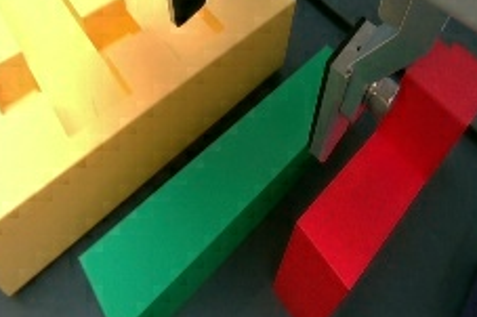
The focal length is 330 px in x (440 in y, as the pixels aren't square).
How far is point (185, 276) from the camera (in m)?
0.169
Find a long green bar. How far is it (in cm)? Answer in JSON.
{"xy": [146, 269], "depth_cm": 16.1}
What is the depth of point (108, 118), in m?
0.182
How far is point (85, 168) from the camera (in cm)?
17.4
